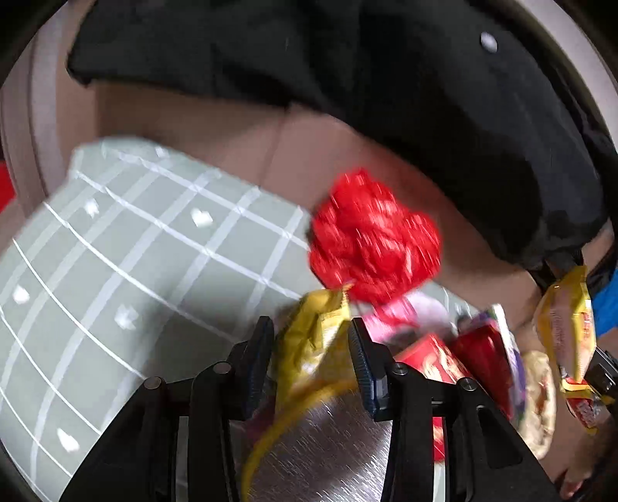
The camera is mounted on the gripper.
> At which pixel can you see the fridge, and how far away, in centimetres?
Can't see any fridge
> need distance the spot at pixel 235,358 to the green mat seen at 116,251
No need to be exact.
15 cm
